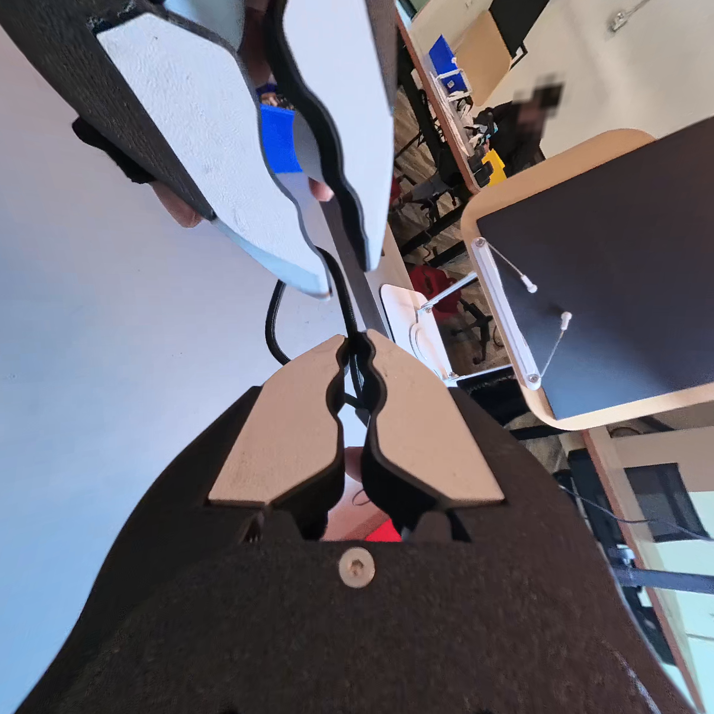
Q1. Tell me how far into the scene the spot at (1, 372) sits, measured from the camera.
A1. 0.17 m

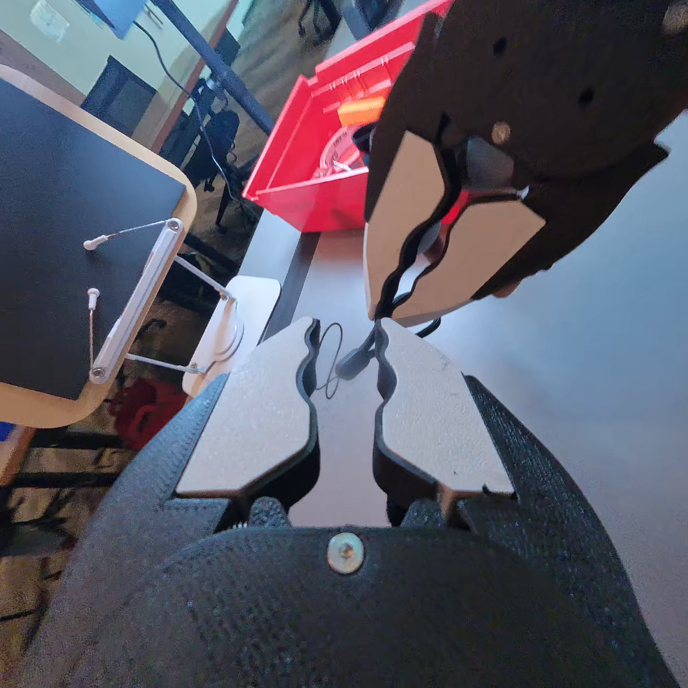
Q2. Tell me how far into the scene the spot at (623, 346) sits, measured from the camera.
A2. 0.21 m

